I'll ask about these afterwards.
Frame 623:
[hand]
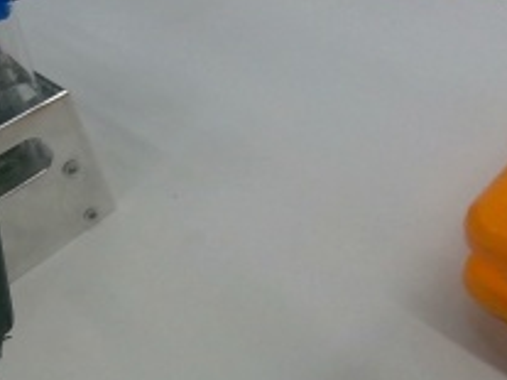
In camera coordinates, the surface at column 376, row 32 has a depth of 38.3 centimeters.
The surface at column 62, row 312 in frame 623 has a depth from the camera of 23.5 centimeters.
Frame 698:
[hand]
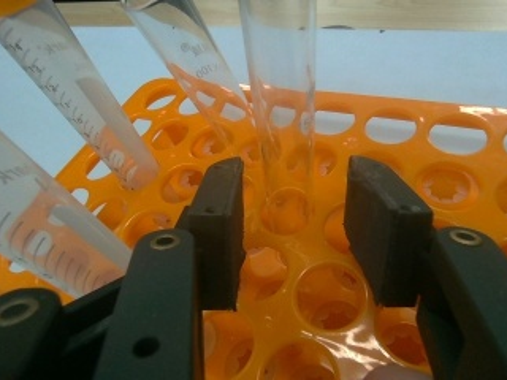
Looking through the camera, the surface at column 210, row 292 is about 7.7 centimeters away.
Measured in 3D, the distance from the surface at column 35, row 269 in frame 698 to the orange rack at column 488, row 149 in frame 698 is 12.9 centimeters.
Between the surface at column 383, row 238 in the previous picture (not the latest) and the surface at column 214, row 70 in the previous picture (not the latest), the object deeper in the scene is the surface at column 214, row 70 in the previous picture (not the latest).
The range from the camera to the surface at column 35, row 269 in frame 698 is 7.4 centimeters.
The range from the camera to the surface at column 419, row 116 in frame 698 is 12.4 centimeters.
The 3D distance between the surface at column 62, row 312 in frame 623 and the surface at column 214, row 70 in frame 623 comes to 20.7 centimeters.
